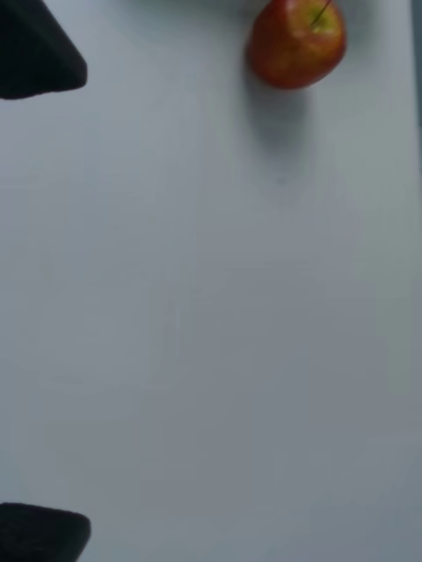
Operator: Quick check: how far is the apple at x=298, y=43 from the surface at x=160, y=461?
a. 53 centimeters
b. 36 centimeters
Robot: b. 36 centimeters
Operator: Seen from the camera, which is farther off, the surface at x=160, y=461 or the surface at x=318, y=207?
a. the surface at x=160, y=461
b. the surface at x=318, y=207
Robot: b. the surface at x=318, y=207
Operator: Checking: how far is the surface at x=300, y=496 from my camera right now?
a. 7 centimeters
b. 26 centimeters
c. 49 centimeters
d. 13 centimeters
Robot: c. 49 centimeters
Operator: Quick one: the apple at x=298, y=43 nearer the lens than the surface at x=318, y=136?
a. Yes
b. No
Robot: a. Yes
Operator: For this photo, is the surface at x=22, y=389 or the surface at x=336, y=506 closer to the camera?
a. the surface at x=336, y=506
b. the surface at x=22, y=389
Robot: b. the surface at x=22, y=389
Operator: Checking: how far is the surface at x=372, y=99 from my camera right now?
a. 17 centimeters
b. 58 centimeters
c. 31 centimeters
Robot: b. 58 centimeters
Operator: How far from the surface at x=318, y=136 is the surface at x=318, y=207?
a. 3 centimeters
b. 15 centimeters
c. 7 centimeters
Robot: c. 7 centimeters
